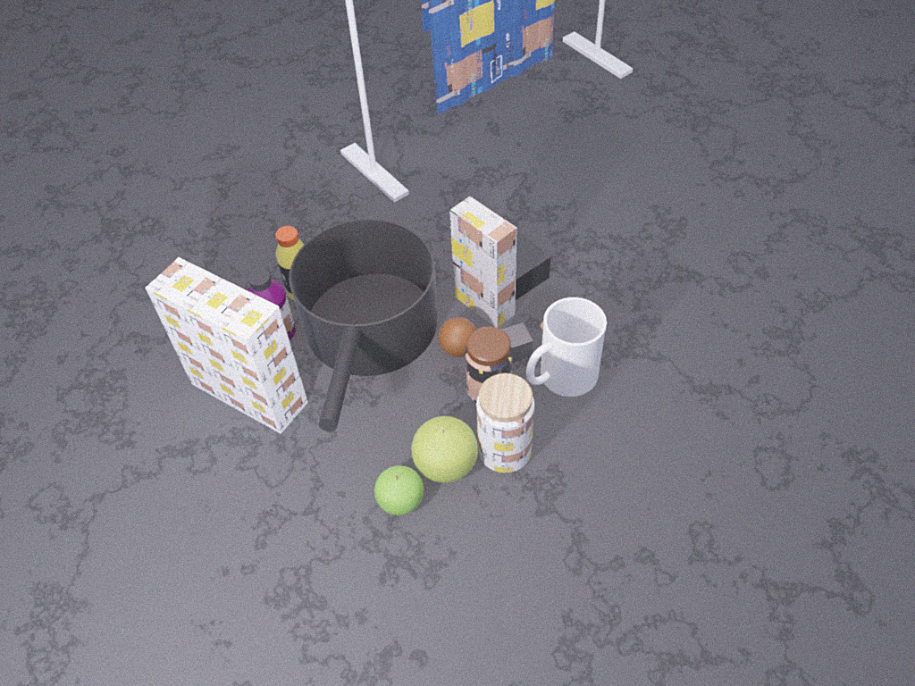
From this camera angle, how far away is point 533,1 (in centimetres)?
145.4

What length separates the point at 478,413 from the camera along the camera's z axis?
1.05 metres

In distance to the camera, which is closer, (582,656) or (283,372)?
(582,656)

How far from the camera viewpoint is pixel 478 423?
107.2 cm

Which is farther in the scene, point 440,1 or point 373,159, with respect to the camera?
point 373,159

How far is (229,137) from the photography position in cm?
156.3

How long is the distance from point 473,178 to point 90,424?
2.342 feet

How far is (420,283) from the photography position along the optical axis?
1.31m

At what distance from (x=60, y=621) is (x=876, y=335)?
1.13 m

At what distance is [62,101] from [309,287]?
74.9 centimetres

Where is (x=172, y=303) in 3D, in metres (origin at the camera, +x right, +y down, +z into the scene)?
(-0.346, -0.048, 1.055)

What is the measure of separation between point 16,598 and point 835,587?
3.178 ft

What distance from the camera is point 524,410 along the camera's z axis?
1024 millimetres

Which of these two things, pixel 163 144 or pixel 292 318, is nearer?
pixel 292 318

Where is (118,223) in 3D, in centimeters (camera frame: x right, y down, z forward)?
(-55.9, -19.7, 143.5)

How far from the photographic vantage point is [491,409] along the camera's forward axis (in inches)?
40.35

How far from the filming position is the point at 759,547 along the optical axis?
104.8 cm
